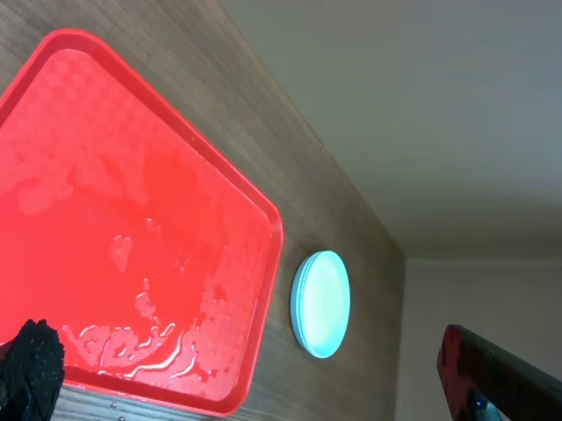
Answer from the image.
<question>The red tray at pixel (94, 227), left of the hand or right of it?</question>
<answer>left</answer>
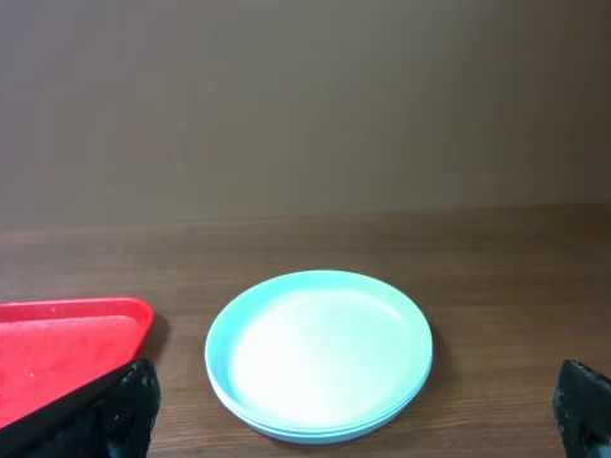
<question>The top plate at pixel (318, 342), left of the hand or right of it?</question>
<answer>left</answer>
